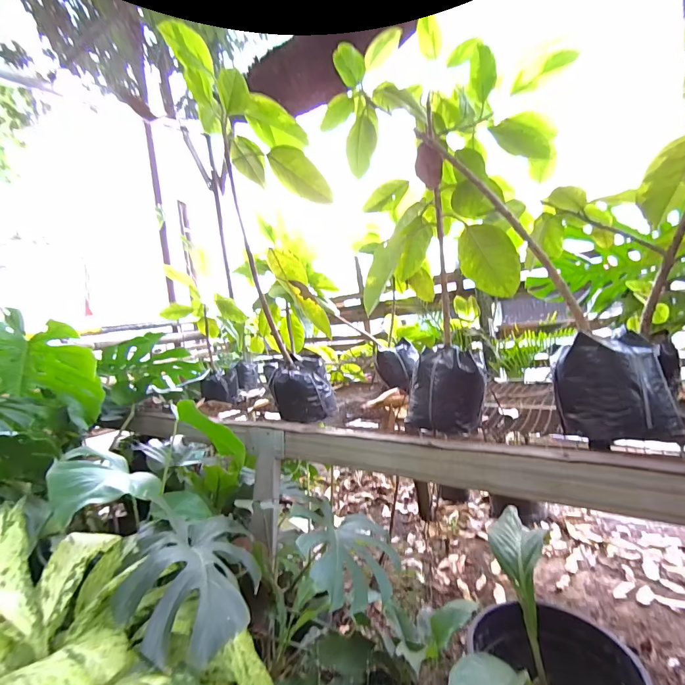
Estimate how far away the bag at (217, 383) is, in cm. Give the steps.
Edges: (200, 386), (238, 386)
True size ≈ 16.6 cm
Size in the image = 238 - 200 = 38 px
Focal length ≈ 360 px
Distance = focal length * true size / size in the image = 360 * 16.6 / 38 = 157.3 cm
